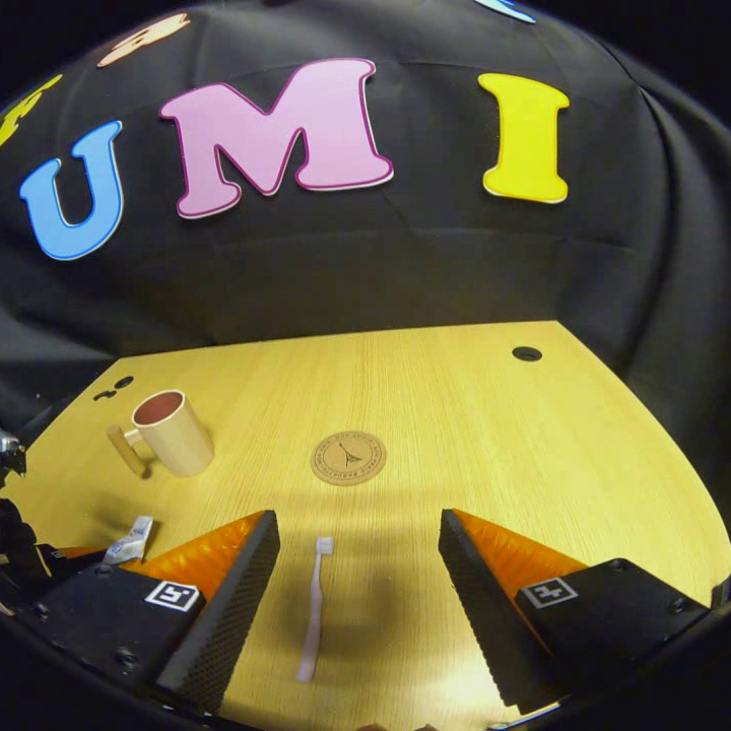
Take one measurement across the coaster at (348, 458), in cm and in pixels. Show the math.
Physical size: about 8.6 cm
Edges: (312, 465), (385, 451)
Apparent size = sqrt((385 - 312)^2 + (465 - 451)^2) = 74 px
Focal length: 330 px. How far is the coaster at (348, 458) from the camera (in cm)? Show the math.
Distance from the camera = focal length * physical size / apparent size = 330 * 8.6 / 74 = 38.4 cm
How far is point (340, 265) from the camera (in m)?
0.527
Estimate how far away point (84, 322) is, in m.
0.597
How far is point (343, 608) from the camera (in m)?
0.207
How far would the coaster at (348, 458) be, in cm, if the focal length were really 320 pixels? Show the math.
Distance from the camera = focal length * physical size / apparent size = 320 * 8.6 / 74 = 37.2 cm
